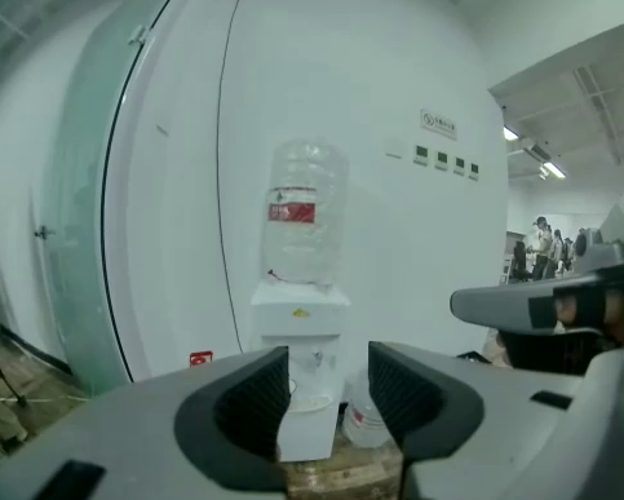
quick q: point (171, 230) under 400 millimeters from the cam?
no

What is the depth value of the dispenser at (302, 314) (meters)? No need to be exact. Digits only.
0.54

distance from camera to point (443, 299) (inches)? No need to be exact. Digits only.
37

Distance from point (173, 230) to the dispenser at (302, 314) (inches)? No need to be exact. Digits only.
24

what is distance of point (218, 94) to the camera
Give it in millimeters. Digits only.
655

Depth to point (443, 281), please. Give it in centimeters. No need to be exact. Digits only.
93

